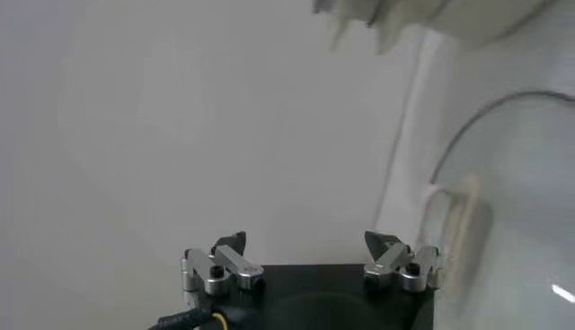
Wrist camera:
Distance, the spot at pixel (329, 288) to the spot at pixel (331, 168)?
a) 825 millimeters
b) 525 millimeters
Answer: b
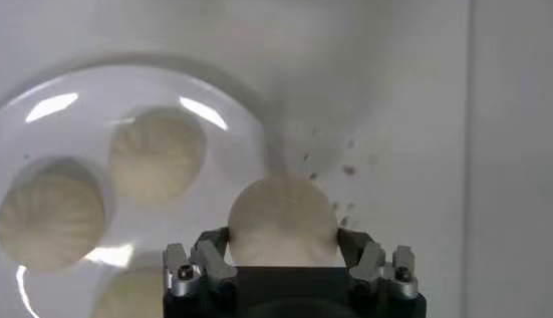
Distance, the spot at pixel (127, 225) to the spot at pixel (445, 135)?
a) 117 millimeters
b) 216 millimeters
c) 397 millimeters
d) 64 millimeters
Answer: c
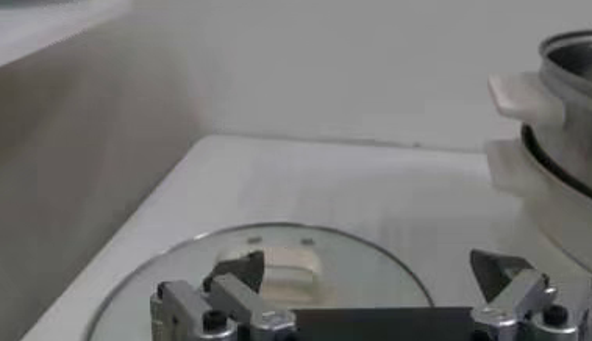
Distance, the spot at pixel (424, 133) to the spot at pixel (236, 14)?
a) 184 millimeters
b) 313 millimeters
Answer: b
